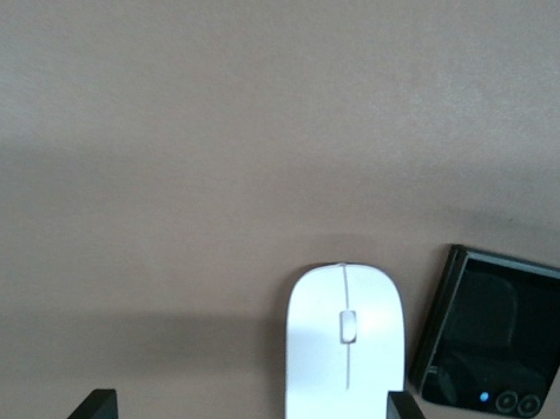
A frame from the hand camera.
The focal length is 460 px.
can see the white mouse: Y
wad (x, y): No wad in this image
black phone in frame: Y
